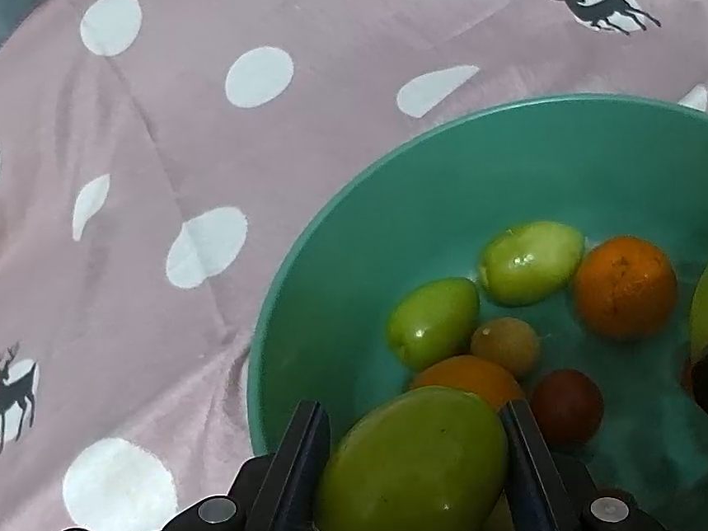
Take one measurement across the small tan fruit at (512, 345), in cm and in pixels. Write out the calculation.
Actual size ≈ 2.7 cm
Endpoints: (479, 327), (538, 360)
Size in pixels = √((538 - 479)² + (360 - 327)²) = 68 px
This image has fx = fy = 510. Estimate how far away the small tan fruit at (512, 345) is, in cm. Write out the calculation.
Depth = focal length · actual size / size in pixels = 510 · 2.7 / 68 = 20.2 cm
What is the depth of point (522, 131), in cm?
20.9
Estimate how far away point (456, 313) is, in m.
0.21
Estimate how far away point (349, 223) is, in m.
0.20
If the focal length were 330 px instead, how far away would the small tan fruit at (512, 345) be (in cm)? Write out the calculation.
Depth = focal length · actual size / size in pixels = 330 · 2.7 / 68 = 13.1 cm
